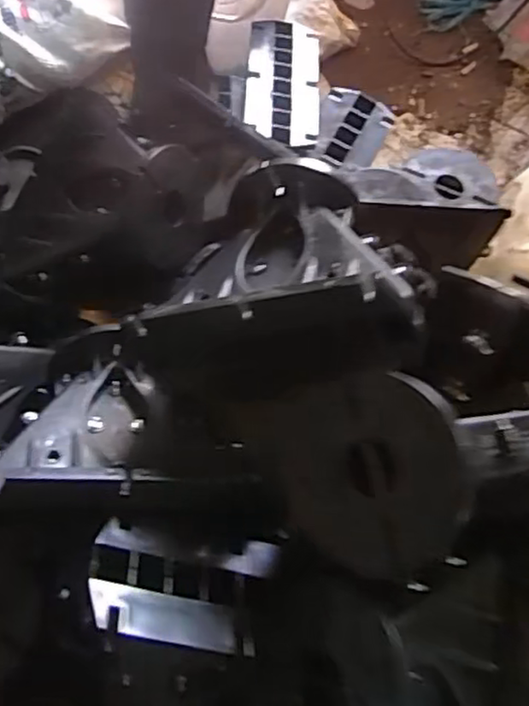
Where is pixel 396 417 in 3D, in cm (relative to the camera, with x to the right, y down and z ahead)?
(7.8, 3.7, 40.4)

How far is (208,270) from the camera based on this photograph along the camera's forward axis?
0.527m

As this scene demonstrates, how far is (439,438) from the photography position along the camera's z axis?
391 mm

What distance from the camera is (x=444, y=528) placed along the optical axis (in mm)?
390

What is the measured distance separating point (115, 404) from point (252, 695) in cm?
25.3

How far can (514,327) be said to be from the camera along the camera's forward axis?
0.507 m

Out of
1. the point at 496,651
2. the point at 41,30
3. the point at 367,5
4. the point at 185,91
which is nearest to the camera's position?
the point at 496,651

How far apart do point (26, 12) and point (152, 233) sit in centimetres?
42.8

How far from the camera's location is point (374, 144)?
781 millimetres

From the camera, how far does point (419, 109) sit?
38.27 inches

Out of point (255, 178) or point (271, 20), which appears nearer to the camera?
point (255, 178)

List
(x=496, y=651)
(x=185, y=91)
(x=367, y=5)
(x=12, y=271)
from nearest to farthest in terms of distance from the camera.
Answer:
(x=496, y=651) < (x=12, y=271) < (x=185, y=91) < (x=367, y=5)

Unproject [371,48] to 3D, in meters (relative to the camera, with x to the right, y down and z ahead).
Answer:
(0.167, -0.477, 0.986)

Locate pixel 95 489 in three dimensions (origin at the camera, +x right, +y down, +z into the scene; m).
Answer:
(-0.161, 0.127, 0.619)

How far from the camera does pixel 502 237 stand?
70.9 cm

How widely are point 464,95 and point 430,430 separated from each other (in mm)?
777

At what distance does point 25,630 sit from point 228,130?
52.1cm

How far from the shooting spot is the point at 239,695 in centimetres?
54.8

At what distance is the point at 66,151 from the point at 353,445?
403 mm

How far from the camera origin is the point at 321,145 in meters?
0.751

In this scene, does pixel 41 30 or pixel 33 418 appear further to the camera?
pixel 41 30

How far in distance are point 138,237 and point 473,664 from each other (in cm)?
41.2

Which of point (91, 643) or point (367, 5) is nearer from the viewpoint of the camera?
point (91, 643)
